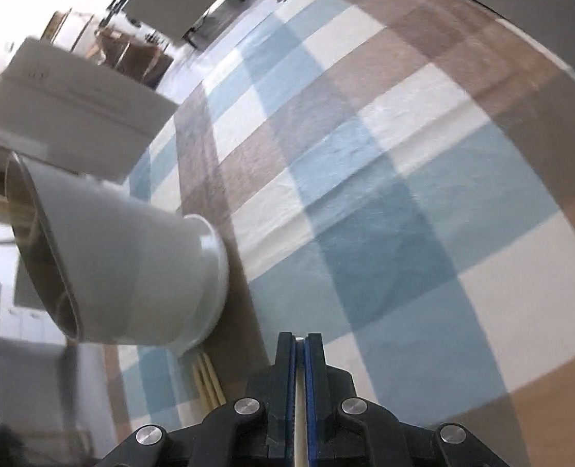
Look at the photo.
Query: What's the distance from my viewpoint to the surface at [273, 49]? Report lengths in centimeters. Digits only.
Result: 29.8
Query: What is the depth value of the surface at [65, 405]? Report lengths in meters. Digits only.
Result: 1.511
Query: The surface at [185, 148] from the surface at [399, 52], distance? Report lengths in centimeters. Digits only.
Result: 25.5
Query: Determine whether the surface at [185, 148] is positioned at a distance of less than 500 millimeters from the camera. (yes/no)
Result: Yes
